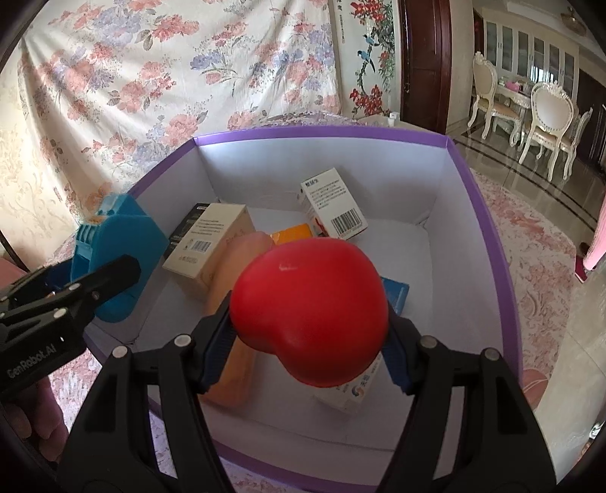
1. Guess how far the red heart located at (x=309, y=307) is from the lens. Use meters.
It's 0.074 meters away.
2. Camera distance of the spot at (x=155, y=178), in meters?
Close to 0.209 meters.
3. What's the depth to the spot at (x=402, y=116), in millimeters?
Roughly 1467 millimeters.
